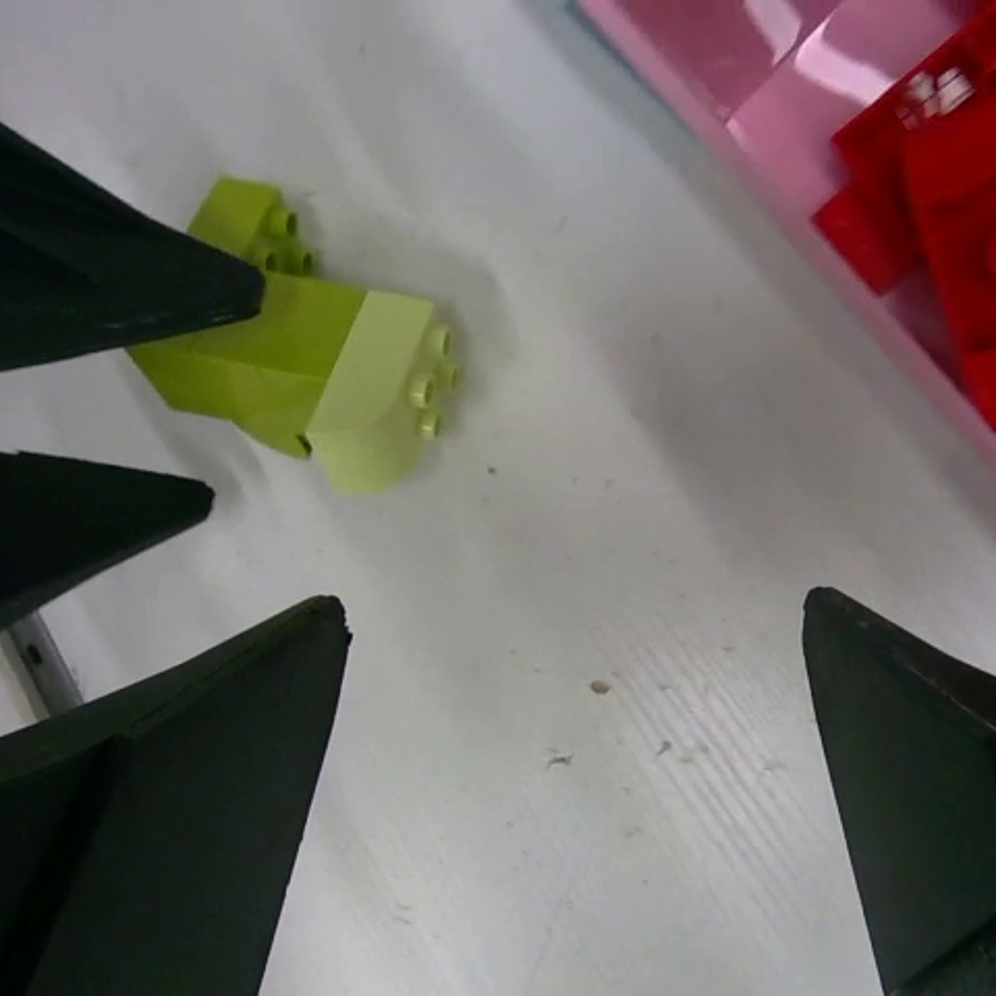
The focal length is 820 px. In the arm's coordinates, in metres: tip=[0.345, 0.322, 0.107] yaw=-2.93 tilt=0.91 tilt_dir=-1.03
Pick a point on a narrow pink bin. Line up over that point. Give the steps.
Narrow pink bin: at (766, 77)
Spot straight below the gripper: (692, 567)
Offset right in the picture ≈ 0.024 m
Offset up in the picture ≈ 0.120 m
Picture right, in the arm's axes = (cos(yaw), sin(yaw)) = (cos(-2.93), sin(-2.93)) = (-0.978, -0.210)
Picture up, in the arm's axes = (-sin(yaw), cos(yaw)) = (0.210, -0.978)
Move = offset right × picture right + offset up × picture up = 0.024 × (-0.978, -0.210) + 0.120 × (0.210, -0.978) = (0.002, -0.122) m
Target = tip + move = (0.345, 0.322) + (0.002, -0.122) = (0.347, 0.200) m
Length of the move = √(0.002² + (-0.122)²) = 0.122 m
Lined up before the move (within 0.02 m)? 0.122 ≥ 0.02, so no
